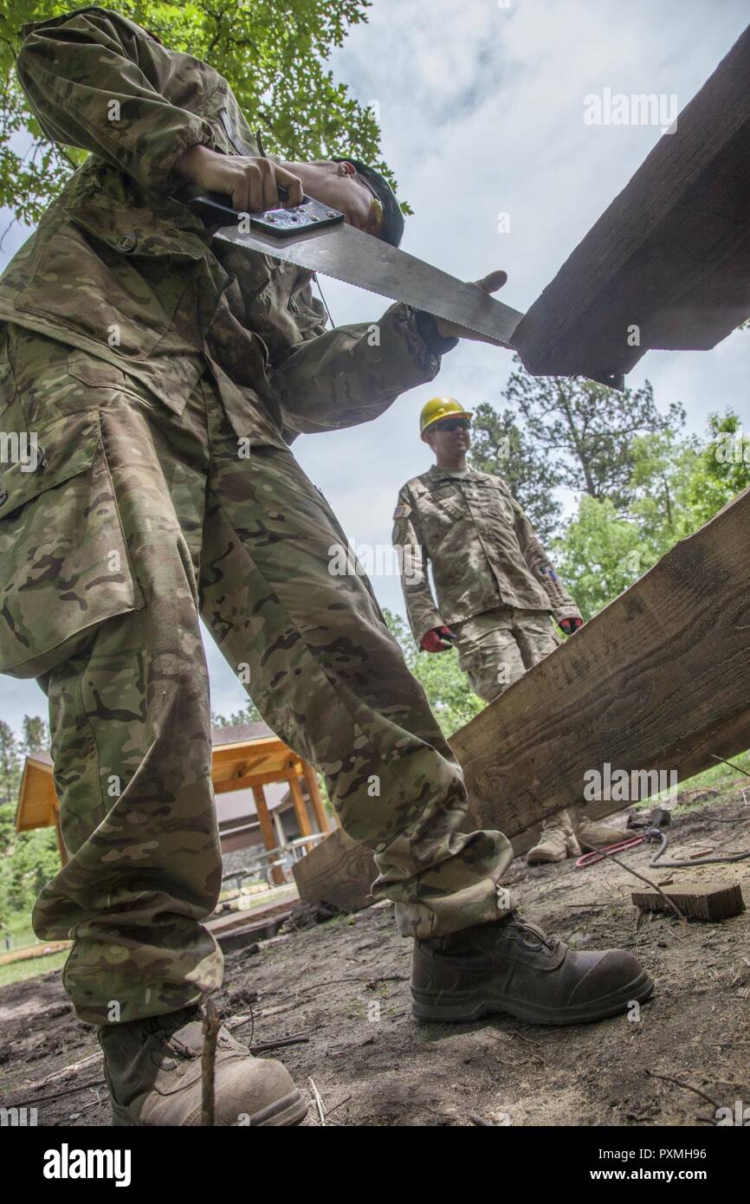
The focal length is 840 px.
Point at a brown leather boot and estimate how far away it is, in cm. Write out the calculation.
Position in the image: (520, 976)
Opposite edges: (414, 972), (653, 984)
Size in pixels = √((653 - 414)² + (984 - 972)²) = 239 px
Real size ≈ 30.7 cm
Depth = focal length × real size / size in pixels = 840 × 30.7 / 239 = 107.9 cm
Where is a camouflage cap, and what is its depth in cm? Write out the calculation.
Position in the image: (384, 199)
Opposite edges: (348, 156), (401, 237)
Size in pixels = √((401 - 348)² + (237 - 156)²) = 97 px
Real size ≈ 18.7 cm
Depth = focal length × real size / size in pixels = 840 × 18.7 / 97 = 161.9 cm
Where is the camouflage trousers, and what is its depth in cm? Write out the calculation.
Position in the image: (503, 647)
Opposite edges: (462, 669), (552, 621)
Size in pixels = √((552 - 462)² + (669 - 621)²) = 102 px
Real size ≈ 35.2 cm
Depth = focal length × real size / size in pixels = 840 × 35.2 / 102 = 289.9 cm
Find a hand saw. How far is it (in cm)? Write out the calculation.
Position in the image: (358, 260)
Opposite edges: (194, 197), (517, 323)
Size in pixels = √((517 - 194)² + (323 - 197)²) = 347 px
Real size ≈ 51.4 cm
Depth = focal length × real size / size in pixels = 840 × 51.4 / 347 = 124.4 cm
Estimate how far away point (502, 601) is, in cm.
288.9
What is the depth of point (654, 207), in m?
0.953
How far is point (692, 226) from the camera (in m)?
0.970
